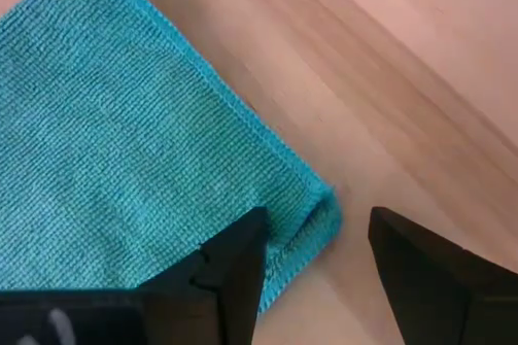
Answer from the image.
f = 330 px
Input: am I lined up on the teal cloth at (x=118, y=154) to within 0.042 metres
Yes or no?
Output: no
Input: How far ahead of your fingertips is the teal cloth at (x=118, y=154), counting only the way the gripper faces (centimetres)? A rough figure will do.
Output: 1
